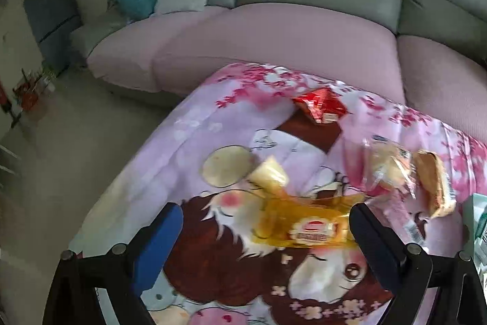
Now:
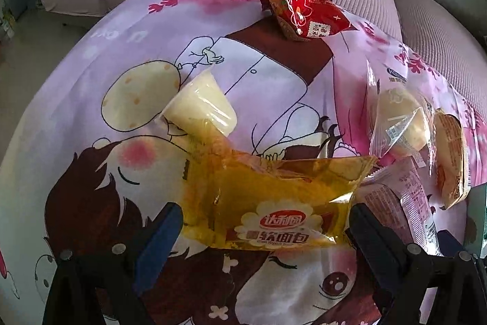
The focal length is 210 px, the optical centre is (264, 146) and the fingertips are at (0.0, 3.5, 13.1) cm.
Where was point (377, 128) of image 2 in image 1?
[368, 174]
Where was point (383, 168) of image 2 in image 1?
[375, 197]
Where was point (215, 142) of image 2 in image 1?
[278, 192]
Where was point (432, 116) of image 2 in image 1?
[408, 158]
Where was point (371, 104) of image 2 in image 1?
[367, 160]
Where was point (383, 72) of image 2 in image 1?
[370, 139]
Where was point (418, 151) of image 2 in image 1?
[401, 184]
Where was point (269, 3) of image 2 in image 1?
[298, 105]
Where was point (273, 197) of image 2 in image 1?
[309, 216]
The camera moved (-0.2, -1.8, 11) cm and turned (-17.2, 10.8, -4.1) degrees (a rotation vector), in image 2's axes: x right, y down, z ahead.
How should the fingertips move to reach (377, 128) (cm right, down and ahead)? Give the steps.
Same point in image 1: (368, 174)
Lens distortion: large, but it has little effect on this depth
With the camera's turn undone = (368, 174) rotated by (17.2, -10.8, 4.1) degrees = (322, 116)
Disparity in x = 322 − 377 = -55 px
Pixels from centre = 322 − 264 = 58 px
Depth = (focal length × move right − pixels from centre × move ahead) / disparity = (210 × (-0.2) − 58 × 11) / (-55) = (-42 − 638) / (-55) = -680 / (-55) = 12.4 cm
Right of the camera ≈ 7.4 cm
Down from the camera ≈ -1.2 cm
Offset = (right, down, depth) − fingertips = (7.4, -1.2, 12.4) − (0.0, 3.5, 13.1) = (7.4, -4.7, -0.7) cm
Between the fingers? no
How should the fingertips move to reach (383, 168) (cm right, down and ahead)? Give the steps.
Same point in image 1: (375, 197)
Lens distortion: large, but it has little effect on this depth
With the camera's turn undone = (375, 197) rotated by (17.2, -10.8, 4.1) degrees = (325, 137)
Disparity in x = 325 − 383 = -58 px
Pixels from centre = 325 − 264 = 61 px
Depth = (focal length × move right − pixels from centre × move ahead) / disparity = (210 × (-0.2) − 61 × 11) / (-58) = (-42 − 671) / (-58) = -713 / (-58) = 12.3 cm
Right of the camera ≈ 7.9 cm
Down from the camera ≈ 1.5 cm
Offset = (right, down, depth) − fingertips = (7.9, 1.5, 12.3) − (0.0, 3.5, 13.1) = (7.9, -2.0, -0.8) cm
Between the fingers? no
